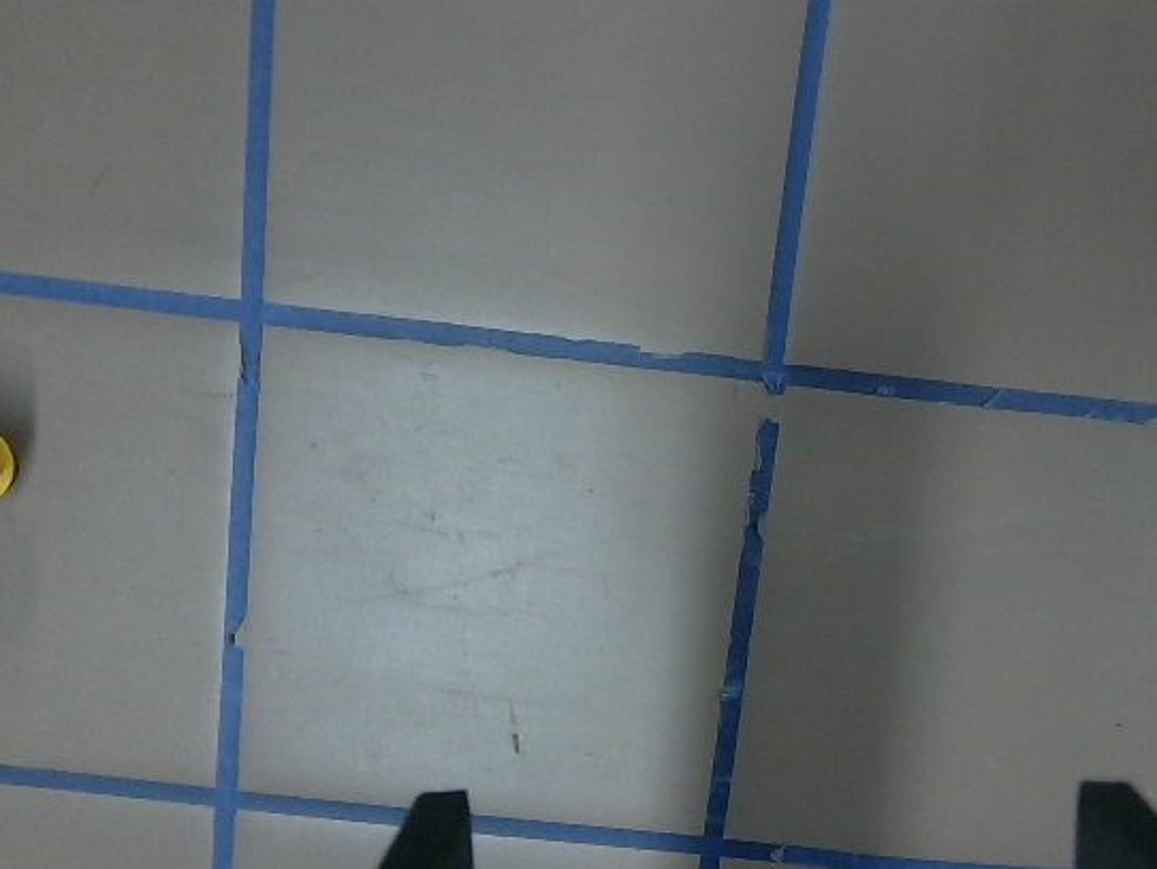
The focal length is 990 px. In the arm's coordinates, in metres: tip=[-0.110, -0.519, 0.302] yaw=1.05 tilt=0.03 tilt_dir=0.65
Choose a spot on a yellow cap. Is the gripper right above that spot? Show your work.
Yellow cap: at (7, 455)
Where the gripper would land: (704, 490)
Offset right in the image ~ -0.323 m
Offset up in the image ~ 0.025 m
Image right, in the arm's axes = (cos(yaw), sin(yaw)) = (cos(1.05), sin(1.05)) = (0.498, 0.867)
Image up, in the arm's axes = (-sin(yaw), cos(yaw)) = (-0.867, 0.498)
Move = offset right * image right + offset up * image up = -0.323 * (0.498, 0.867) + 0.025 * (-0.867, 0.498) = (-0.183, -0.268) m
Goal = tip + move = (-0.110, -0.519) + (-0.183, -0.268) = (-0.293, -0.787) m
Length of the move = sqrt((-0.183)**2 + (-0.268)**2) = 0.325 m
Lined up (within 0.02 m)? 0.325 >= 0.02, so no
